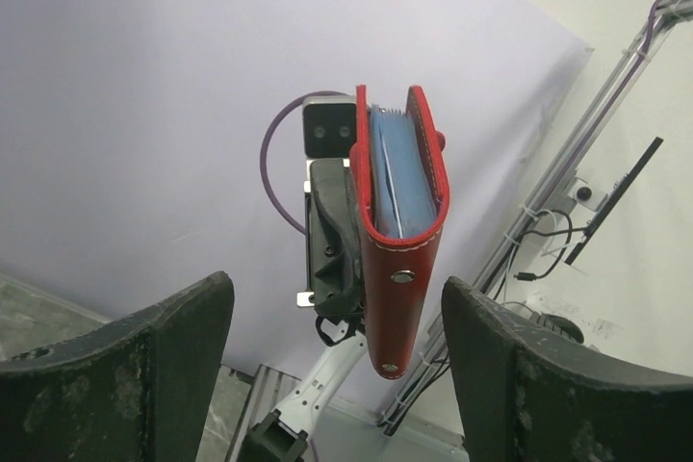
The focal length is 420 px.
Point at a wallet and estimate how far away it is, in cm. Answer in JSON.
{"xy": [395, 156], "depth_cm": 13.9}
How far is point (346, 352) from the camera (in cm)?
59.1
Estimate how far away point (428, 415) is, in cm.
101.9
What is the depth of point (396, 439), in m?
0.877
